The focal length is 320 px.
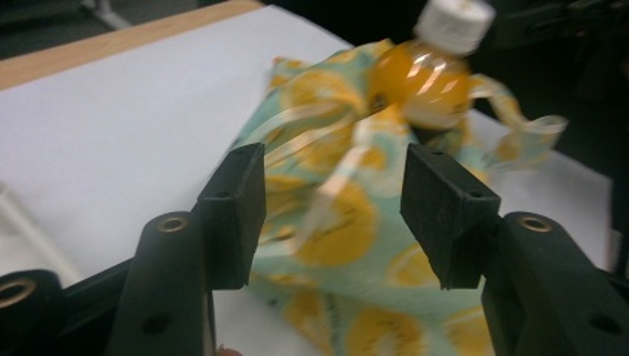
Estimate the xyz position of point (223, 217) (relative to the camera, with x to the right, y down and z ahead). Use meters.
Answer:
(-0.022, 0.009, 0.077)

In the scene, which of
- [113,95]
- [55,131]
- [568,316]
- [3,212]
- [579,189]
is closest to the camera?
[568,316]

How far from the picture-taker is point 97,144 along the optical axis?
26.5 centimetres

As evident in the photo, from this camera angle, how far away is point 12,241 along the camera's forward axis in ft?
0.654

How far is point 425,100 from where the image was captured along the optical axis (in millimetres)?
181

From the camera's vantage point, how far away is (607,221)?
330mm

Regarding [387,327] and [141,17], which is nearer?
[387,327]

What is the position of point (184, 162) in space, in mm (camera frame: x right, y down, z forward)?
(-110, -13, 271)

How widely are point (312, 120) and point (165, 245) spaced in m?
0.127

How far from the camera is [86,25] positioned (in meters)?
1.463

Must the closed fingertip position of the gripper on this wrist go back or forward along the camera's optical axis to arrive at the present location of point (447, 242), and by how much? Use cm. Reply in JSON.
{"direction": "back", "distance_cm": 2.5}

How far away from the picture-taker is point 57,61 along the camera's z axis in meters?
0.334

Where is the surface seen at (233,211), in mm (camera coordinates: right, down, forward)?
(-19, 8, 77)

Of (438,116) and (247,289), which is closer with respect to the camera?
(438,116)

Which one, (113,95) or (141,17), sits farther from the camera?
(141,17)

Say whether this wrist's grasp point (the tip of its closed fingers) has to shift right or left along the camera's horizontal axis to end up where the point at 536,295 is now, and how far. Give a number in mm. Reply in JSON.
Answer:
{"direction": "right", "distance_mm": 34}

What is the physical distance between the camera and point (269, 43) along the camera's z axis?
1.381 feet

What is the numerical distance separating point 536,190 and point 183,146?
0.360 meters

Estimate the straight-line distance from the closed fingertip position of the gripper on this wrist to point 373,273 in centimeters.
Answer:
7.3

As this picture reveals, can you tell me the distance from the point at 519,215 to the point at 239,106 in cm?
29.8

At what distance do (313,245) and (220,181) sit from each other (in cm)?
8.5

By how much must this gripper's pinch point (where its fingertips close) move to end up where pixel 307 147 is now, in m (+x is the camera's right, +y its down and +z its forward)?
(-0.008, -0.012, 0.069)

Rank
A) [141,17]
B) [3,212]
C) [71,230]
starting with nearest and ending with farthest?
[3,212] < [71,230] < [141,17]

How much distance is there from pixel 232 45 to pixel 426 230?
0.382 meters

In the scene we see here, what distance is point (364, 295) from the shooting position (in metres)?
0.157

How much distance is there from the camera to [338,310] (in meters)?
0.172
